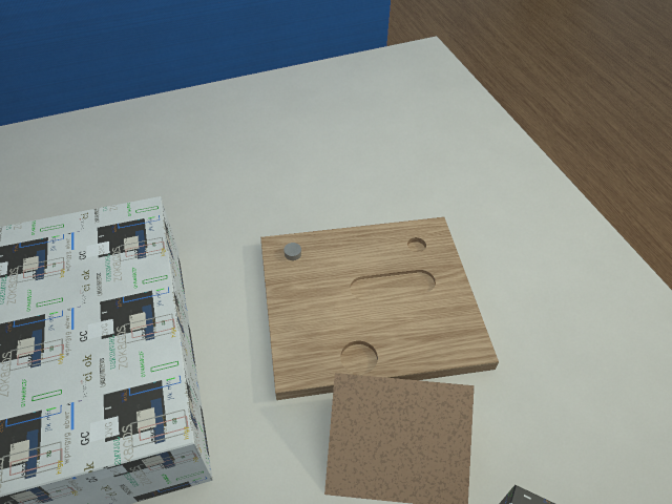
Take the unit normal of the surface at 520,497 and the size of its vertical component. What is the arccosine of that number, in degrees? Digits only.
0
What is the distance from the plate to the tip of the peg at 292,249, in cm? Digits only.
0.6
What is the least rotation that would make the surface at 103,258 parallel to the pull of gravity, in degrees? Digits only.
90
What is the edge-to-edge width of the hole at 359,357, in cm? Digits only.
2.8
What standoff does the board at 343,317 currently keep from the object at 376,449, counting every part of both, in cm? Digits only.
0.5
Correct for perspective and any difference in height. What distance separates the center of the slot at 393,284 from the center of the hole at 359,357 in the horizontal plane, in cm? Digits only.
7.3
